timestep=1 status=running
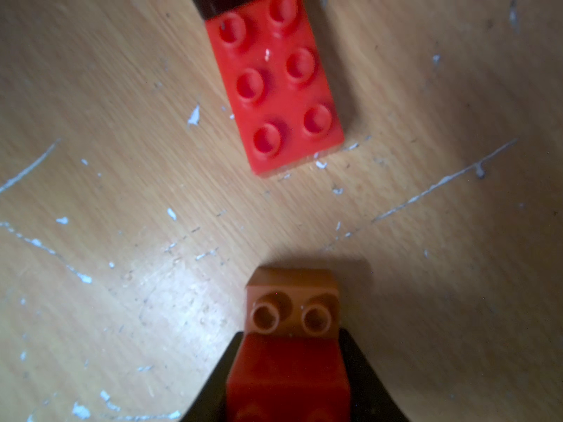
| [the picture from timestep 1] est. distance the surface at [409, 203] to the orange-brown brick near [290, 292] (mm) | 58 |
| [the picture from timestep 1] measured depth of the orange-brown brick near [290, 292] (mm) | 79 |
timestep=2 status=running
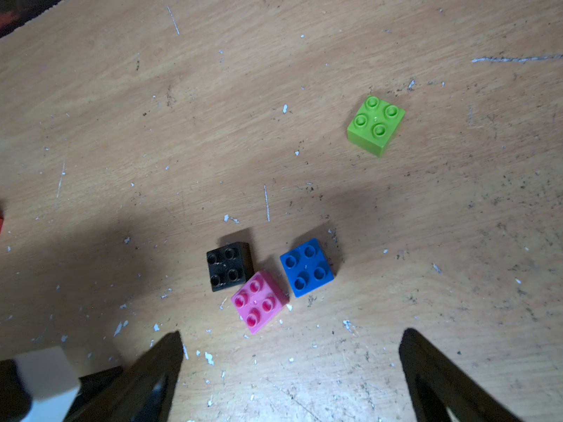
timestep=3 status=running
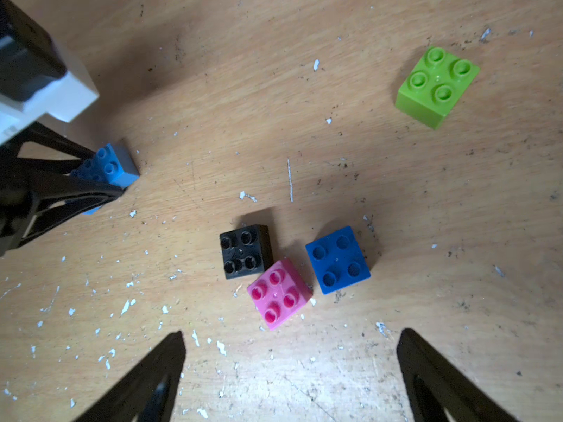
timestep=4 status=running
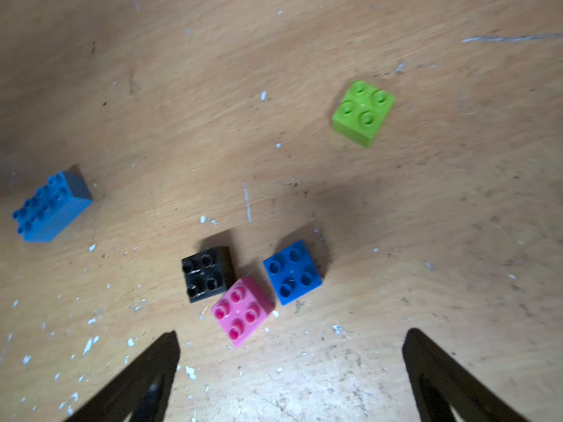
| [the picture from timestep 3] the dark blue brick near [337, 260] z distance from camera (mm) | 146 |
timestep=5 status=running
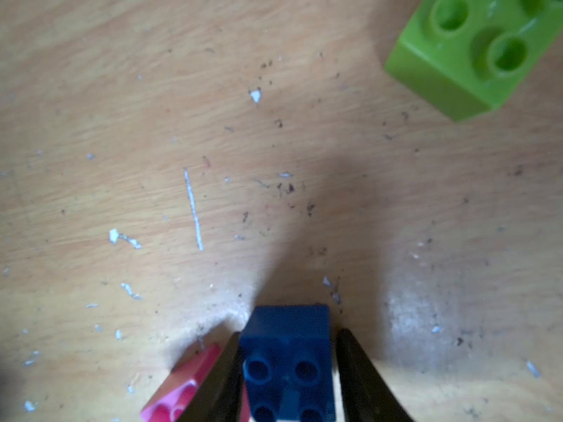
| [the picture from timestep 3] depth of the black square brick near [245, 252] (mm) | 168 |
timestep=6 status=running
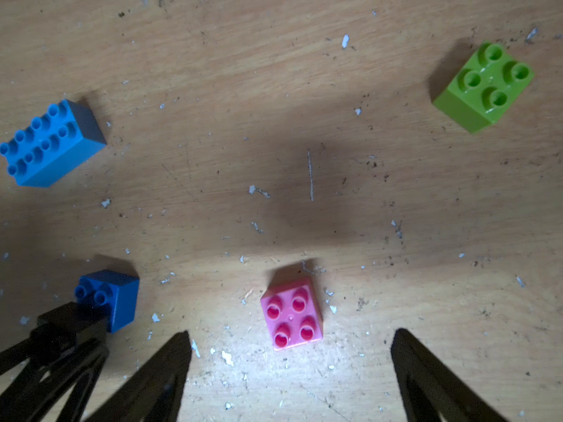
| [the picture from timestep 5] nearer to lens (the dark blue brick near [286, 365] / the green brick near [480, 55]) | green brick |
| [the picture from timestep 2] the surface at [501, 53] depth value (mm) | 182 |
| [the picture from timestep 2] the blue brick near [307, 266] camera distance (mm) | 176 |
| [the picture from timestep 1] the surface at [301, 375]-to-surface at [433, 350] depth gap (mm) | 32 |
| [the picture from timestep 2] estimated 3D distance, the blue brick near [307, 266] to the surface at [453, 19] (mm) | 228 |
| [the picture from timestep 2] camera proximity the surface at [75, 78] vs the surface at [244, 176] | surface at [244, 176] |
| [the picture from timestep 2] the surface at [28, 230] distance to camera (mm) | 301 |
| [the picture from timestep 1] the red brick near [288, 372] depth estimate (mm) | 65 |
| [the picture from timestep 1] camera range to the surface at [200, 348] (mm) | 102 |
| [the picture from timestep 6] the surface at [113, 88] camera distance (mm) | 185 |
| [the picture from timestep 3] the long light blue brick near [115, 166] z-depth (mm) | 216 |
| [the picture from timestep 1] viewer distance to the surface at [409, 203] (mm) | 94 |
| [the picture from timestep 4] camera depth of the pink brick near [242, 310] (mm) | 165 |
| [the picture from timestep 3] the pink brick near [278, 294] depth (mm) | 157 |
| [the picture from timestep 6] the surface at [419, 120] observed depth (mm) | 151 |
